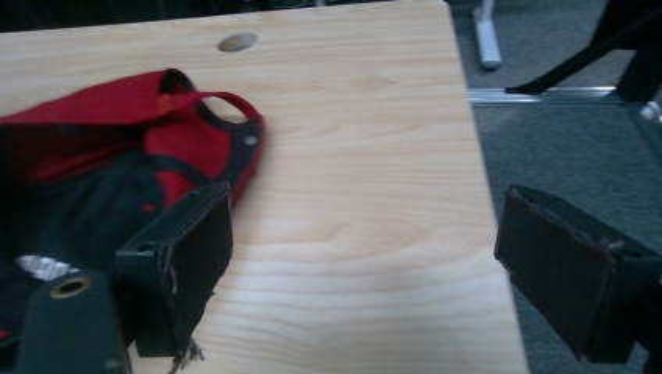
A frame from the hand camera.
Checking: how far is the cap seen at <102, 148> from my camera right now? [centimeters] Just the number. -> 27.8
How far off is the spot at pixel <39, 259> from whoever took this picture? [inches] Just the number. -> 9.0
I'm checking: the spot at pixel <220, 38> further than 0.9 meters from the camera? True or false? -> False
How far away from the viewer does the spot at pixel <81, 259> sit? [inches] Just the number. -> 8.8
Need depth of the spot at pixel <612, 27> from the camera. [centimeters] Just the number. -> 101.6
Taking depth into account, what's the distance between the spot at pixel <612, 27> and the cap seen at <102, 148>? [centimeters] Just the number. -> 135.1
